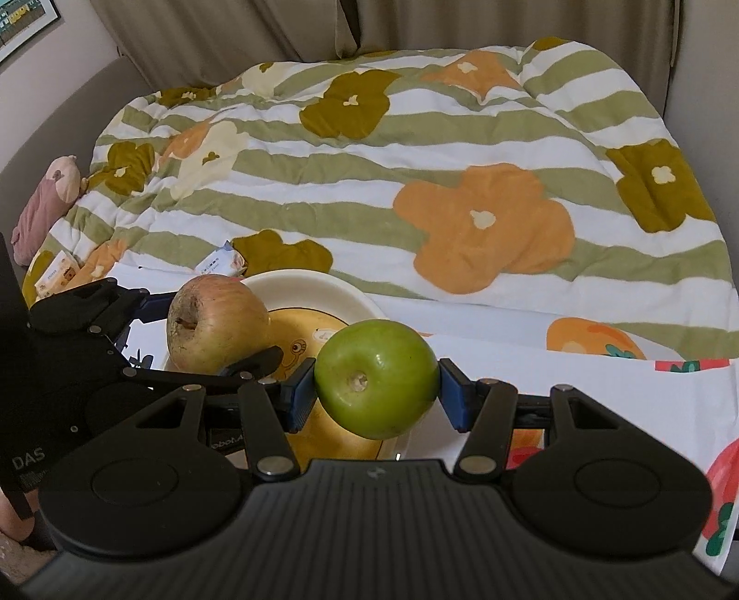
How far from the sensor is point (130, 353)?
29.8cm

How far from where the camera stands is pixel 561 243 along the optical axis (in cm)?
44.4

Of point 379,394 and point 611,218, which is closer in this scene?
point 379,394

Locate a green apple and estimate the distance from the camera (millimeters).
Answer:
(377, 379), 114 millimeters

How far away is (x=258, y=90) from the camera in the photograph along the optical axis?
3.282 ft

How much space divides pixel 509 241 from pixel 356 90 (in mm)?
545

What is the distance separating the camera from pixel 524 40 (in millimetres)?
816

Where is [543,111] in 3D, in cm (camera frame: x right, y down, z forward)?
(33.1, -33.6, 55.3)

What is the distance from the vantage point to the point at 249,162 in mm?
726

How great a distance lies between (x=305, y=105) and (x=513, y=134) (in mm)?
545

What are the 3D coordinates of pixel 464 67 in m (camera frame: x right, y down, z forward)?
(0.235, -0.561, 0.744)

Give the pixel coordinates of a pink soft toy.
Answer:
(46,203)

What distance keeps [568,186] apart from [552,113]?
0.691ft

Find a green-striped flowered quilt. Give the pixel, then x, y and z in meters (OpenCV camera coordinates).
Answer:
(416, 185), at (0.072, -0.169, 0.573)

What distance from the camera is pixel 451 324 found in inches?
10.01

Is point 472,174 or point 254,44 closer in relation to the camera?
point 472,174

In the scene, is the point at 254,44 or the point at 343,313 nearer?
the point at 343,313

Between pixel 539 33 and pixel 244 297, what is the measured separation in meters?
1.151

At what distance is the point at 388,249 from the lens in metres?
0.518

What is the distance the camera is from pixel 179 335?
185 millimetres
